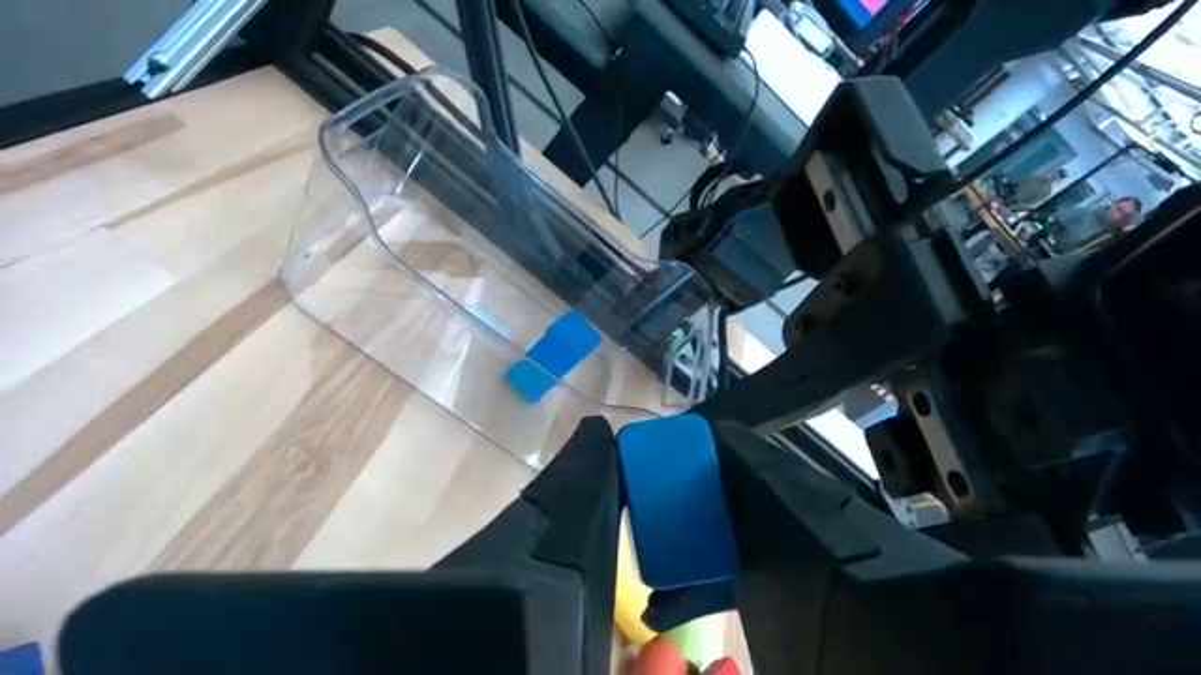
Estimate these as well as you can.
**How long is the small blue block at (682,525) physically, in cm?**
2.5

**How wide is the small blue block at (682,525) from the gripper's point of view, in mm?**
15

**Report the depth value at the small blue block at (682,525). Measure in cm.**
9.2

